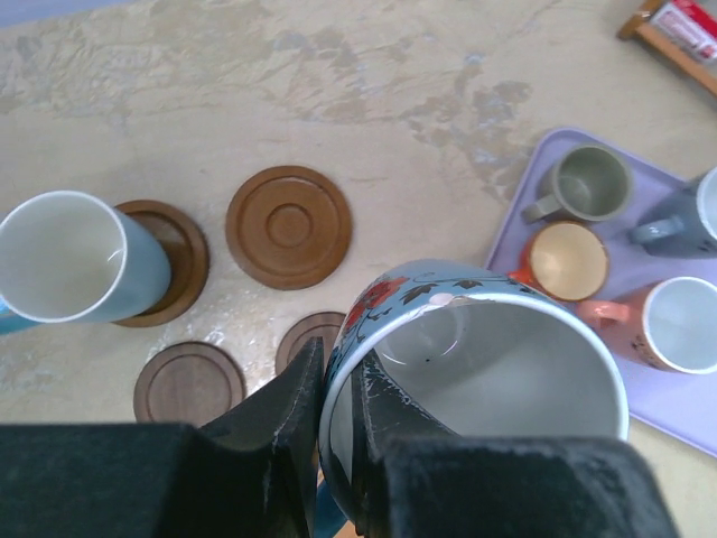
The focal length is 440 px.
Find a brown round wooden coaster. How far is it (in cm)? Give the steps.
Location: (289, 226)
Edge pixels: (245, 184), (332, 271)
Apparent size = √((332 - 245)² + (271 - 184)²) = 123 px
True size ≈ 10.8 cm
Depth = focal length × true size / apparent size = 440 × 10.8 / 123 = 38.6 cm
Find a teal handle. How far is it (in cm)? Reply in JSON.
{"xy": [655, 230], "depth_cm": 33.3}
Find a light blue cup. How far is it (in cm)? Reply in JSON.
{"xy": [499, 361], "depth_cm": 17.9}
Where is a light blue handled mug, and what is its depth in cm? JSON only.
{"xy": [678, 229], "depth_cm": 33.4}
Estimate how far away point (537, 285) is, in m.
0.336
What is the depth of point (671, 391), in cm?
38.2
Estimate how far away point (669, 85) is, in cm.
43.0
